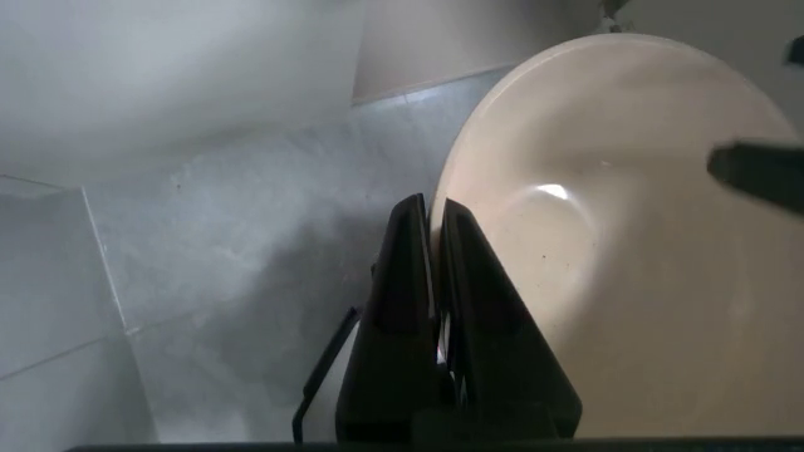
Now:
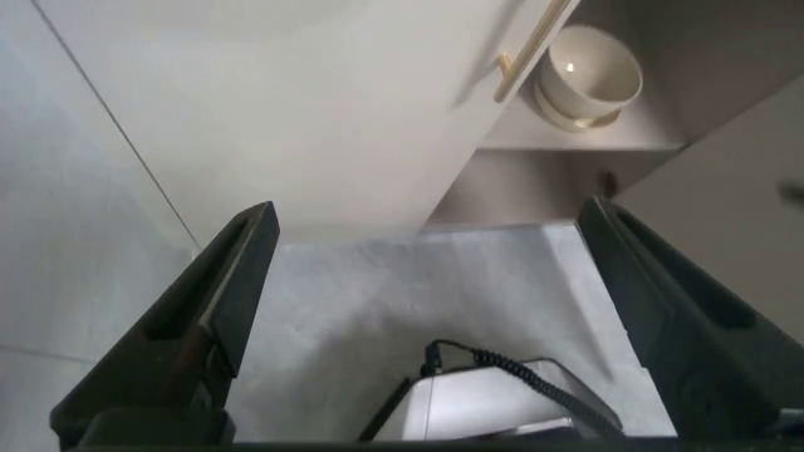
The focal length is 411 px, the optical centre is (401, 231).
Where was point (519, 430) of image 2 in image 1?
hidden
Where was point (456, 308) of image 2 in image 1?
[422, 189]
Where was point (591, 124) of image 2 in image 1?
out of view
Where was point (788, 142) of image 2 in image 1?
out of view
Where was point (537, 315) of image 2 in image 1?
hidden
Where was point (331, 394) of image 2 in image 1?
[291, 314]
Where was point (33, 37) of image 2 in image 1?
out of view
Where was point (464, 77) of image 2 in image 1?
out of view
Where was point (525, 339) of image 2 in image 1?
hidden
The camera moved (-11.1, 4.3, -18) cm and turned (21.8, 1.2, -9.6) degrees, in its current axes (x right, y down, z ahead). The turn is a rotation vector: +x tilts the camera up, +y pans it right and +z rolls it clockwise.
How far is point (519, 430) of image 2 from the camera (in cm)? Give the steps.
Match in image 1: hidden, so can't triangulate
Estimated depth ≈ 59.6 cm
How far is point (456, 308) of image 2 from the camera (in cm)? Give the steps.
Match in image 1: (422, 189)
Lens distortion: small
Without the rotation = (422, 189) rotated by (-21.8, -1.2, 9.6) degrees = (407, 351)
Shift in x = 407 - 456 = -49 px
Pixels from centre = 407 - 401 = 6 px
Depth = (focal length · move right - pixels from centre · move ahead) / shift = (411 · (-11.1) - 6 · (-18)) / (-49) = (-4562.1 - (-108)) / (-49) = -4454.1 / (-49) = 90.9 cm
